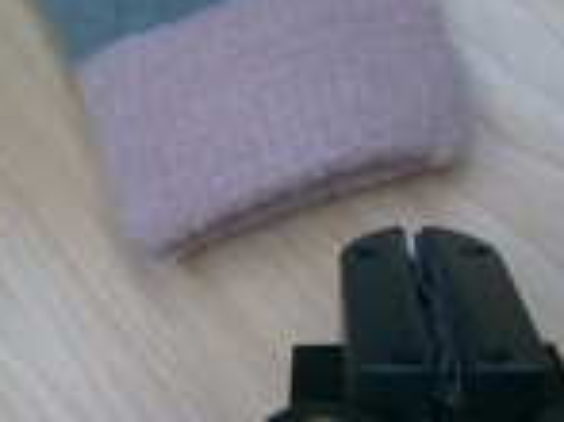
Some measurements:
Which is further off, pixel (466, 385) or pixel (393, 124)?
pixel (393, 124)
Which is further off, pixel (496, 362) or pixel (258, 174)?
pixel (258, 174)
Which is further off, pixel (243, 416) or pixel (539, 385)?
pixel (243, 416)
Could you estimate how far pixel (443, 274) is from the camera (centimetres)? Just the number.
9.4
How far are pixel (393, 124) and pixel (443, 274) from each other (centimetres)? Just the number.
8.9
